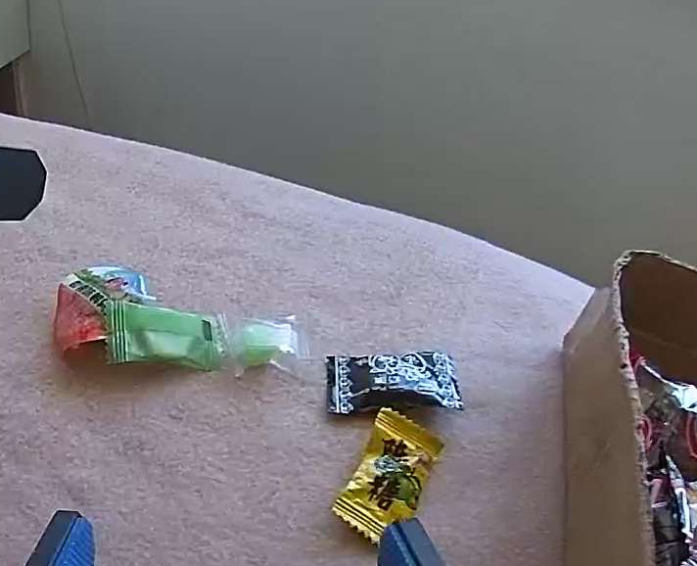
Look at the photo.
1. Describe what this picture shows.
Several wrapped candies in green, black, yellow and other colours lie on a pinkish cloth-like surface beside an open cardboard box holding more shiny wrapped items, with gripper tips at the bottom edge.
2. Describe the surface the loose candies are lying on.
They are lying on a pale pink, fabric-like surface.
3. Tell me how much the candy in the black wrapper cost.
Can't tell from the photo.
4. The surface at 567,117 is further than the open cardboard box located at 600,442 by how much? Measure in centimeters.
Looks like 44.7 centimetres.
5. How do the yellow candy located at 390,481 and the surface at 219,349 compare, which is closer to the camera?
Should be the yellow candy located at 390,481.
